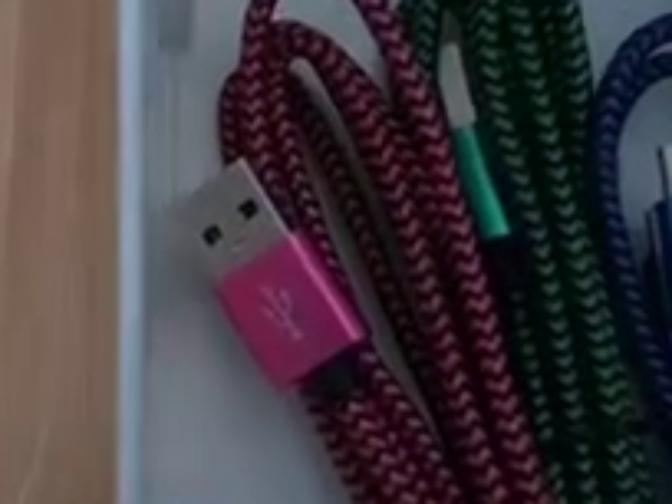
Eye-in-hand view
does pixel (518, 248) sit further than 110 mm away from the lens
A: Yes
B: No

A

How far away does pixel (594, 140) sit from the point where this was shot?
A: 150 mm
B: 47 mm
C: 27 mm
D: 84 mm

A

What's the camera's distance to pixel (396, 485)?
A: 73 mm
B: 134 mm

B

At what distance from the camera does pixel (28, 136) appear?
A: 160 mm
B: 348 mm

A

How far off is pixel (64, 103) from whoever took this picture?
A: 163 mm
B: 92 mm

A

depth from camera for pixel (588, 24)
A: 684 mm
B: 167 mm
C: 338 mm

B

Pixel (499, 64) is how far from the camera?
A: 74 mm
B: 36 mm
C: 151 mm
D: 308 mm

C

